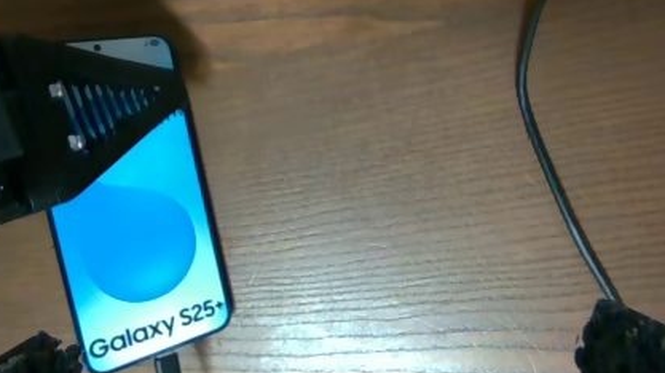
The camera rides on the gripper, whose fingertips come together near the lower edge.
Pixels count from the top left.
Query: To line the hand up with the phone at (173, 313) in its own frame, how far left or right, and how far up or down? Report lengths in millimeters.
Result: Left by 70 mm / down by 107 mm.
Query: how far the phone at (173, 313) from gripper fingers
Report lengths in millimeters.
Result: 194 mm.
